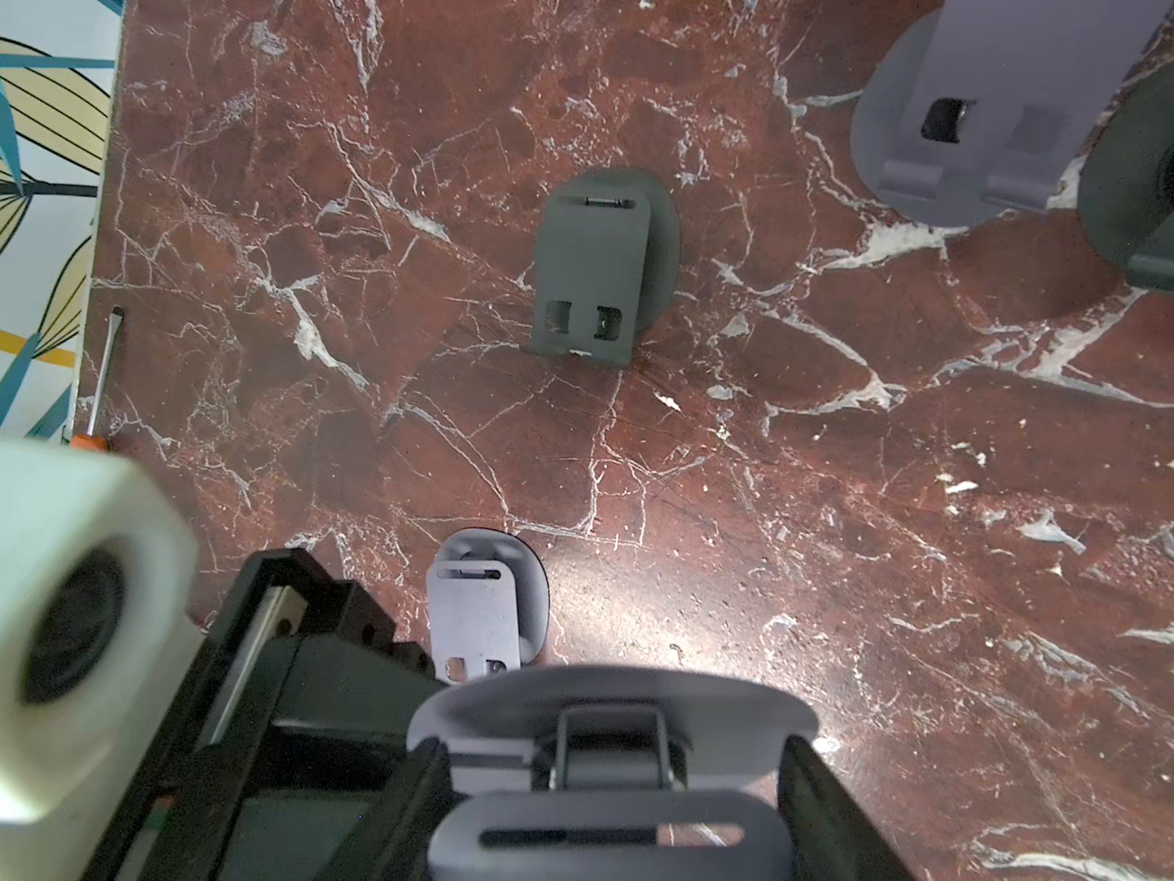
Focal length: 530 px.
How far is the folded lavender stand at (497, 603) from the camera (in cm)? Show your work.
Physical size ≈ 7.3 cm
Edges: (427, 608), (548, 600)
Size in pixels = √((548 - 427)² + (608 - 600)²) = 121 px
Depth = focal length × physical size / size in pixels = 530 × 7.3 / 121 = 32.0 cm
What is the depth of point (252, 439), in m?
0.38
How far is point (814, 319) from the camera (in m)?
0.26
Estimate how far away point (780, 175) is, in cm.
25.8
